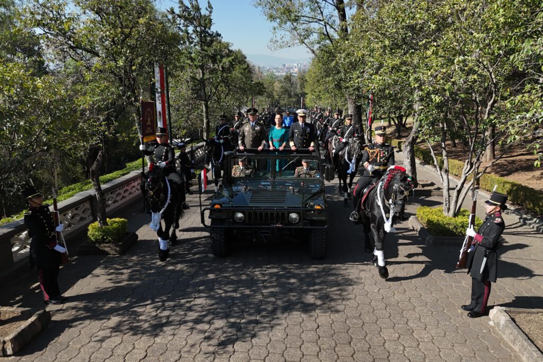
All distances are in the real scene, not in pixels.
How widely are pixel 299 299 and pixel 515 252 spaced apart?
221 inches

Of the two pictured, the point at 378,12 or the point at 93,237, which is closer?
the point at 93,237

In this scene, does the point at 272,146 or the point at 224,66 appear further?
the point at 224,66

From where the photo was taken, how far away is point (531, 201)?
11531 millimetres

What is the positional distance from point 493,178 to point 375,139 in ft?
26.4

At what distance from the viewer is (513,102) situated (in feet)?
23.9

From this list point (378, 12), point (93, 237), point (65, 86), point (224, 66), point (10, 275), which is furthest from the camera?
point (224, 66)

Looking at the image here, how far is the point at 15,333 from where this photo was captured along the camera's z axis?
5098 mm

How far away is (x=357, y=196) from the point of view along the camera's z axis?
28.3 ft

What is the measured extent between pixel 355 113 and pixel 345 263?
1551 cm

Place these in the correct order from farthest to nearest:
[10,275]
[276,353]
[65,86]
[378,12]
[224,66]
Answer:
[224,66], [378,12], [65,86], [10,275], [276,353]

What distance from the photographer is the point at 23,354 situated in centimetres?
508

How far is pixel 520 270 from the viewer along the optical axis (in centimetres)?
772

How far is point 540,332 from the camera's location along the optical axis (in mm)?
5383

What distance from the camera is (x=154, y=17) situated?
1073 centimetres

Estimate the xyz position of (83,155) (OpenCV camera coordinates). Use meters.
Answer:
(-4.45, -0.60, 8.95)

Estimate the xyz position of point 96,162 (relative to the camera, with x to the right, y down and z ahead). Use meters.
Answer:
(-4.14, -0.43, 8.95)

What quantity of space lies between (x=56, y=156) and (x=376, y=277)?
10193 millimetres

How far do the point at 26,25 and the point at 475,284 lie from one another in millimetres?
11096

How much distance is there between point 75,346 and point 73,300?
1.50m

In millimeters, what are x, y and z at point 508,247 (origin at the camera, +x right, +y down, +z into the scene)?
(5688, 1599, 9078)

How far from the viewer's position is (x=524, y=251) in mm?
8820

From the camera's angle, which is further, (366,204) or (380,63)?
(380,63)
